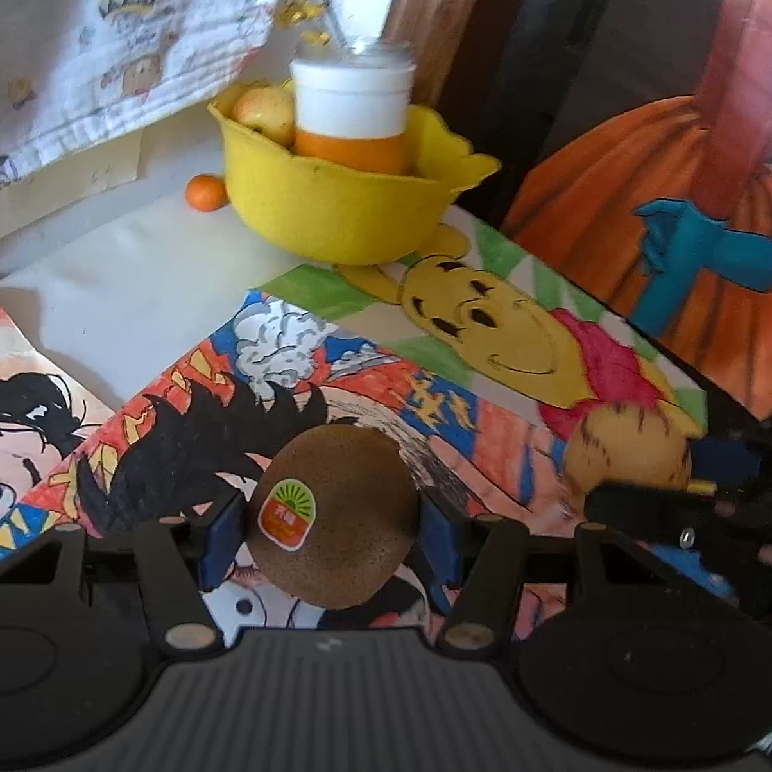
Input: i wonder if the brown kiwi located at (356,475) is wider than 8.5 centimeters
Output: No
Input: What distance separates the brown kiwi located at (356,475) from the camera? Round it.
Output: 14 centimeters
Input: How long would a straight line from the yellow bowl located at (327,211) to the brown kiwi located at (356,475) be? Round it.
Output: 21 centimeters
